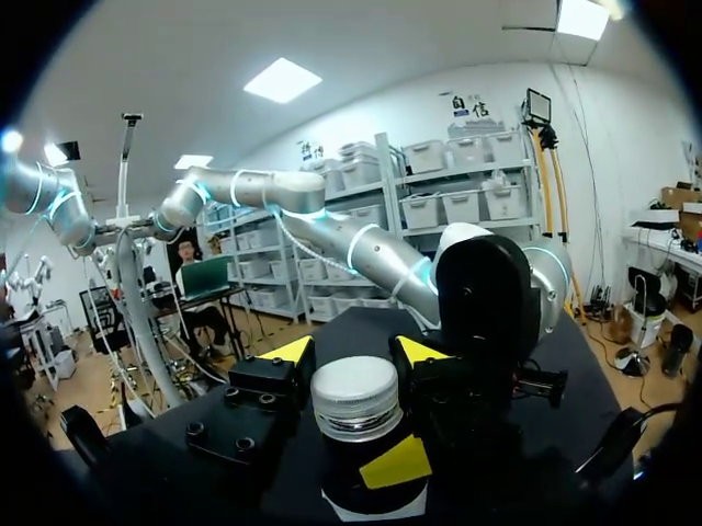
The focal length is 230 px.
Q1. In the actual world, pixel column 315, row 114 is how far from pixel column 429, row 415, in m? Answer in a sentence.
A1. I'd say 3.15 metres.

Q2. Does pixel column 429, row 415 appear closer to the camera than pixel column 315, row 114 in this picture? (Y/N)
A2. Y

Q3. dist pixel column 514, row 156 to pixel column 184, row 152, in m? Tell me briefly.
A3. 4.25 metres or so.

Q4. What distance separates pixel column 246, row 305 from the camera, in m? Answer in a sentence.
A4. The depth is 2.96 metres.

